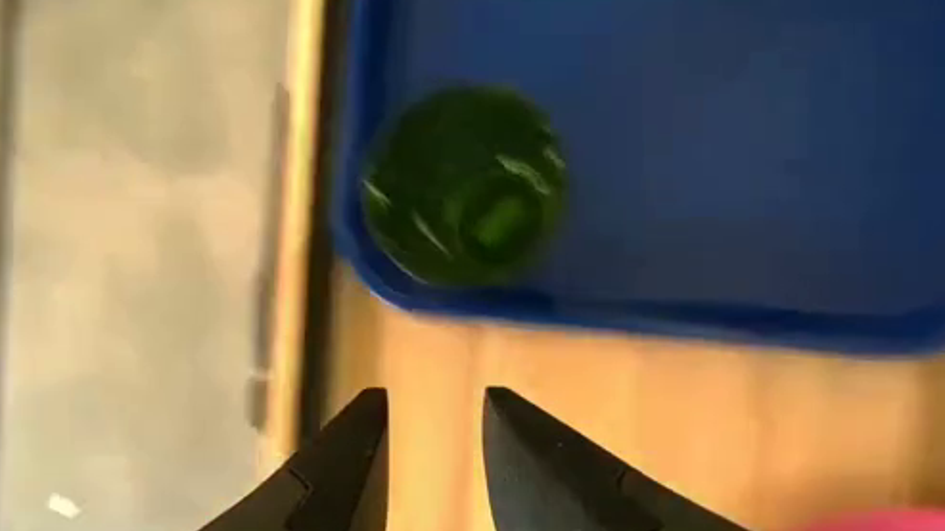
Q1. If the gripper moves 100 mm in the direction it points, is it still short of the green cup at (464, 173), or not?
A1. Yes.

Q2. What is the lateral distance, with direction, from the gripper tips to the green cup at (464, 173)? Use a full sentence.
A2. Measured sideways from the fingers, the position of the green cup at (464, 173) is 25 mm to the right.

